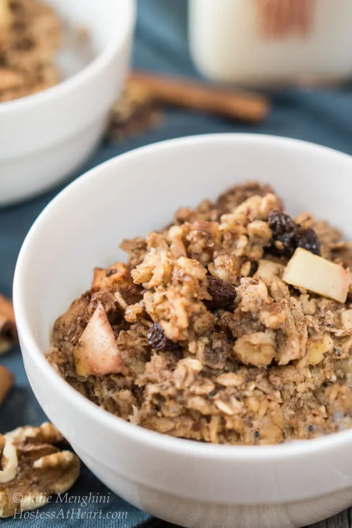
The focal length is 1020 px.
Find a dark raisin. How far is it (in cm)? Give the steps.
Pixel: (283, 232)
Endpoints: (276, 211), (290, 256)
Size in pixels = sqrt((290 - 276)**2 + (256 - 211)**2) = 47 px
Physical size ~ 1.5 cm
Distance from the camera = focal length * physical size / size in pixels = 1020 * 1.5 / 47 = 32.6 cm
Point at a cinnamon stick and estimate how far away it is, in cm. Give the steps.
Pixel: (201, 97)
Endpoints: (130, 81), (268, 110)
Size in pixels = sqrt((268 - 130)**2 + (110 - 81)**2) = 141 px
Physical size ~ 6.6 cm
Distance from the camera = focal length * physical size / size in pixels = 1020 * 6.6 / 141 = 47.7 cm
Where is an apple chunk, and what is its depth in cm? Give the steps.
Pixel: (97, 347)
Endpoints: (95, 375), (100, 303)
Size in pixels = sqrt((100 - 95)**2 + (375 - 303)**2) = 72 px
Physical size ~ 2.1 cm
Distance from the camera = focal length * physical size / size in pixels = 1020 * 2.1 / 72 = 29.8 cm
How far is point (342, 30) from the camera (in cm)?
46.7
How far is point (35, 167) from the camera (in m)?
0.412
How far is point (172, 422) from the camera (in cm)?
28.4
